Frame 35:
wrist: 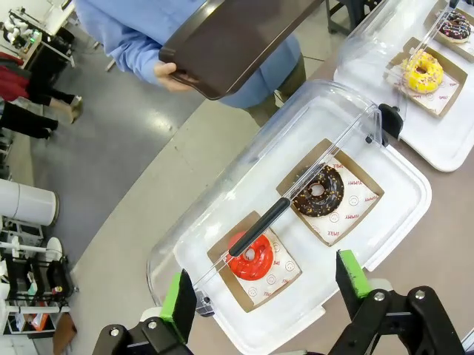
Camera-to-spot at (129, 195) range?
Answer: 1.905 meters
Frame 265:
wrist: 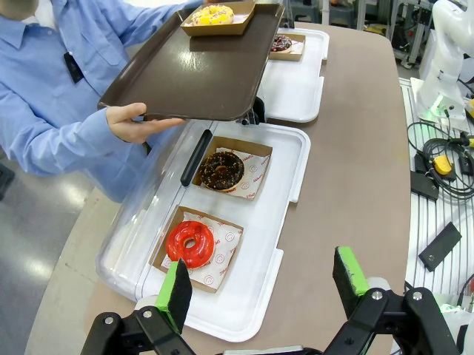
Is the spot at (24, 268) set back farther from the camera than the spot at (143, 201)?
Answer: yes
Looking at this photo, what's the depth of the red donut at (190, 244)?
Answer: 0.486 meters
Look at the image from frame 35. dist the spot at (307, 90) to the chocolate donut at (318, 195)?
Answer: 0.179 meters
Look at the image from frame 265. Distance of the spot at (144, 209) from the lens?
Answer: 0.539 meters
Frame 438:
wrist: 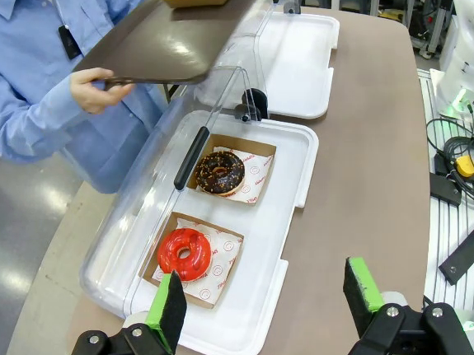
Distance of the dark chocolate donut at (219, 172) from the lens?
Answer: 0.556 meters
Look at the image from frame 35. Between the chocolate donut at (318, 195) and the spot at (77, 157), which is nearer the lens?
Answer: the chocolate donut at (318, 195)
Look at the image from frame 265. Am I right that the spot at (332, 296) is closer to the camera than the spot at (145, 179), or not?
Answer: yes
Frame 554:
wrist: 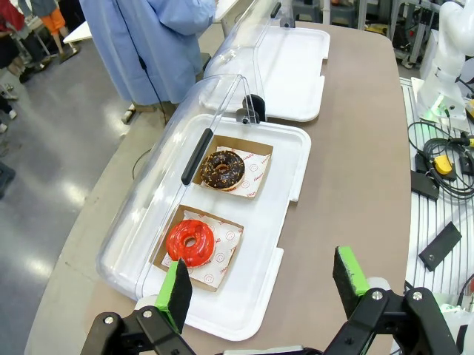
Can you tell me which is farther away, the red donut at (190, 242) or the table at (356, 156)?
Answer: the table
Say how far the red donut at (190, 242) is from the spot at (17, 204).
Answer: 2.204 meters
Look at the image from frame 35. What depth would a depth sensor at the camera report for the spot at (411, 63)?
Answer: 0.413 meters
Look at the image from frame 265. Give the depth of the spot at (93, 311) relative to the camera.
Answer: 0.456 meters
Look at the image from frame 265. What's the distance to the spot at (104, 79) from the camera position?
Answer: 0.541 meters
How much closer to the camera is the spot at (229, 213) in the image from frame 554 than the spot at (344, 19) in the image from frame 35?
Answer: 0.941 meters
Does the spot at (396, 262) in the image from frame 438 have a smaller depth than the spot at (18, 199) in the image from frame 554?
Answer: yes
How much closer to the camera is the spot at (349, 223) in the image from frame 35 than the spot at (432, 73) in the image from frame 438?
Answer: 0.427 meters
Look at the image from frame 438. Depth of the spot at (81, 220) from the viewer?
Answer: 1.600 meters
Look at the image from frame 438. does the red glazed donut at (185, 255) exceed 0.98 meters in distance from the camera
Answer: no
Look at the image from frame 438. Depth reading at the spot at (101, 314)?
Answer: 0.461 meters
